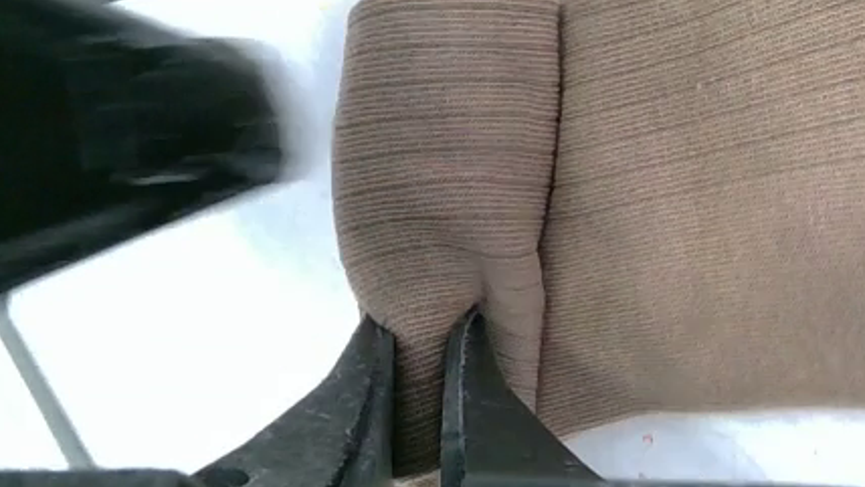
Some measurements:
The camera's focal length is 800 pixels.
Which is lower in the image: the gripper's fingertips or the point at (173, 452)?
the point at (173, 452)
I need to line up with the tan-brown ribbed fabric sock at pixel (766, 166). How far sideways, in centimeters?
right by 5
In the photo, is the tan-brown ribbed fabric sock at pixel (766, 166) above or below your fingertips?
above
